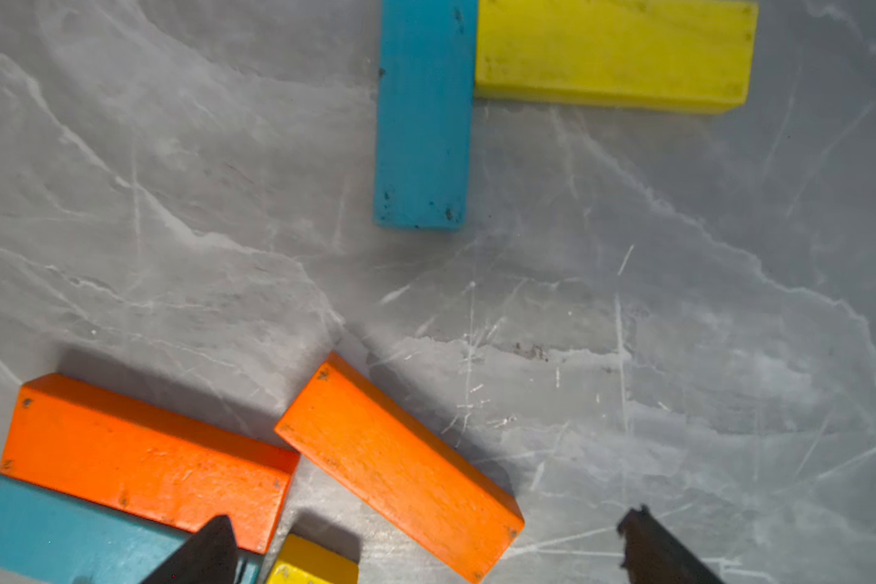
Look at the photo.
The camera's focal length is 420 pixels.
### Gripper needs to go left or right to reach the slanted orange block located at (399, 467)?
Left.

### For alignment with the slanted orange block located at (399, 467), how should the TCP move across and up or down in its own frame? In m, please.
0.012 m left; 0.025 m down.

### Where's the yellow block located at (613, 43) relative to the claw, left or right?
Right.

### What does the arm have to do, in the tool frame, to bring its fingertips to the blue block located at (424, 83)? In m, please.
0.004 m left; 0.086 m up; 0.081 m forward.

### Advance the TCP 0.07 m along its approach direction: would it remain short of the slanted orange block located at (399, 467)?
Nope.

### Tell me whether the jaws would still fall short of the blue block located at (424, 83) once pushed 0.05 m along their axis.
Yep.

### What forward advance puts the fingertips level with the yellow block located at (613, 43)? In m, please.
0.090 m.

